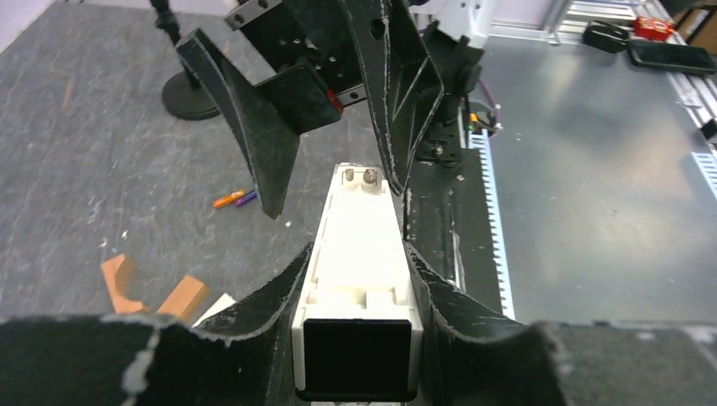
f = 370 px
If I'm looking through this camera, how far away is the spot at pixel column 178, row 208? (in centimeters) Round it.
48 cm
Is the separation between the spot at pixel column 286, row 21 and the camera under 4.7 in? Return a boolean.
false
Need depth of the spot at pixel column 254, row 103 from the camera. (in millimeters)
240 mm
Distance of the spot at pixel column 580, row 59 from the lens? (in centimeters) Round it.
72 cm
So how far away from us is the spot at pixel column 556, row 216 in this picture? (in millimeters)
508 mm
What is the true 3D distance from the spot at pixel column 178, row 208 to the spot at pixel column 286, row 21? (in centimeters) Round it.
34 cm
